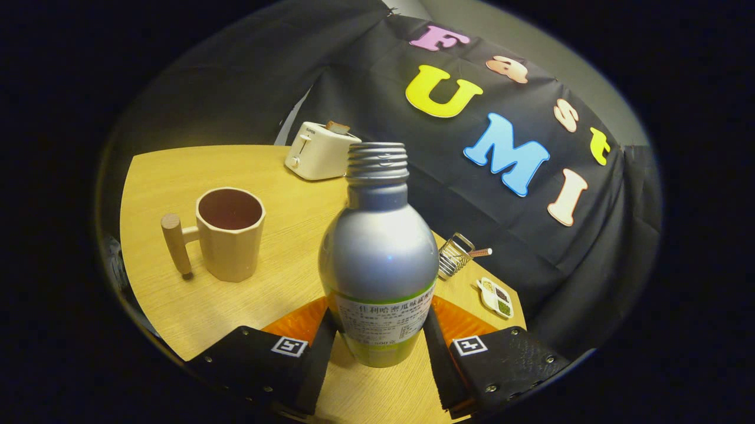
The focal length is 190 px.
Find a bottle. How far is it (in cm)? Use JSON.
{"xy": [378, 248], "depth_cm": 7.5}
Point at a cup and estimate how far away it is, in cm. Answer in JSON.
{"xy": [226, 231], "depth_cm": 14.5}
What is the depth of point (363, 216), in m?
0.081
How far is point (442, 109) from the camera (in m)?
0.664
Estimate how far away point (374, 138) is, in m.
0.802
